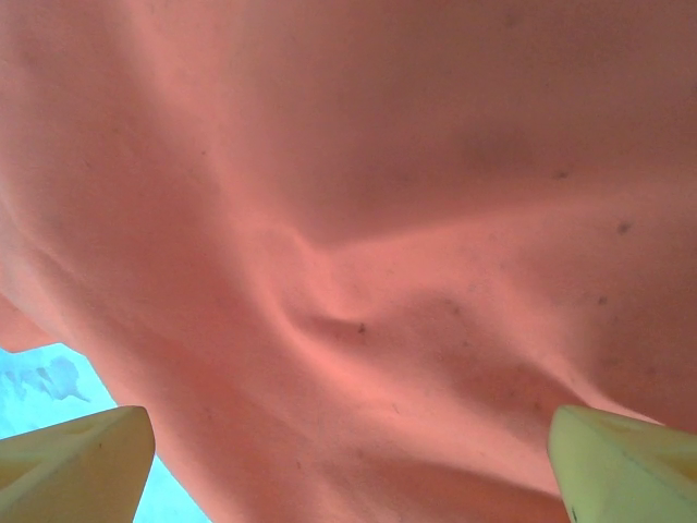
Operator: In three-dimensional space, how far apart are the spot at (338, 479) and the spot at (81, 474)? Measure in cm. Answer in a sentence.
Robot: The vector from the spot at (338, 479) to the spot at (81, 474) has a length of 9 cm.
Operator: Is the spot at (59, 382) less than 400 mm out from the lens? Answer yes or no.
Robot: Yes.
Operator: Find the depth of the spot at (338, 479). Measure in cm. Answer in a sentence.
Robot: The depth of the spot at (338, 479) is 14 cm.
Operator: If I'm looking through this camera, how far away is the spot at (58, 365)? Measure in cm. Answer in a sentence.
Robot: Relative to the camera, the spot at (58, 365) sits at a depth of 24 cm.
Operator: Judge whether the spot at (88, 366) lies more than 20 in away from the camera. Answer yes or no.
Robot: No.
